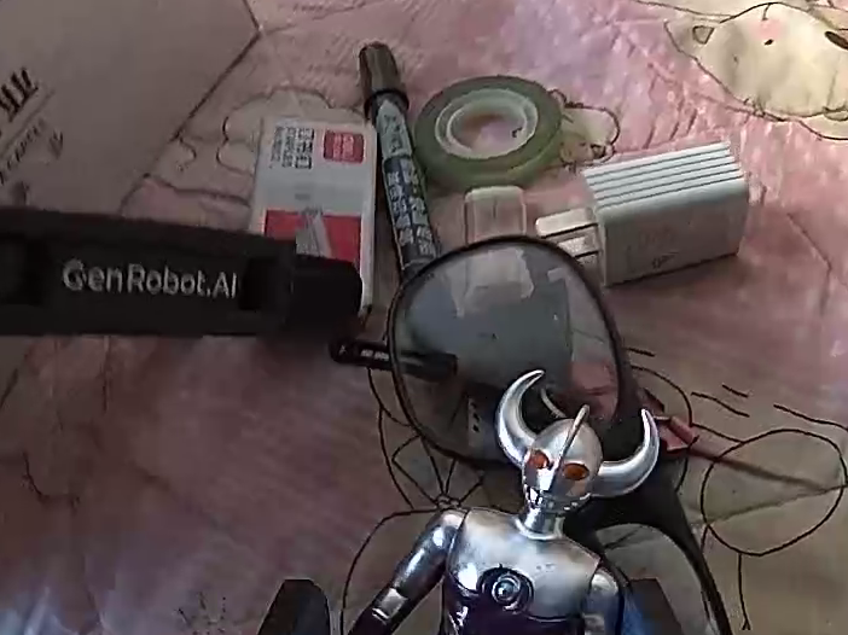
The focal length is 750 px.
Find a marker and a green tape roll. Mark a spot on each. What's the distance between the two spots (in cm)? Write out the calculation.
Marker: at (384, 102), depth: about 23.8 cm
Green tape roll: at (485, 129), depth: about 23.2 cm
Offset in the image plane: about 3.6 cm
Depth offset = 23.8 - 23.2 = 0.6 cm
Straight-line distance = sqrt(offset in the image plane^2 + depth offset^2) = sqrt(3.6^2 + 0.6^2) = 3.6 cm
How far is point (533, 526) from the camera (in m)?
0.12
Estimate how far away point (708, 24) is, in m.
0.24
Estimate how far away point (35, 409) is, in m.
0.23
